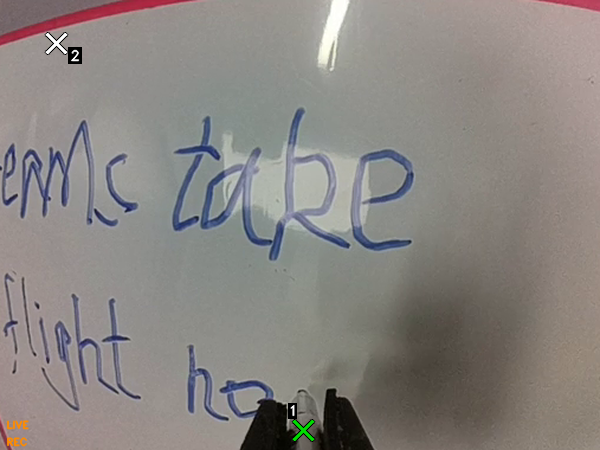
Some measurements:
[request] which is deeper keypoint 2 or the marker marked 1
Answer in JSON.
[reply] {"estimate": "keypoint 2"}
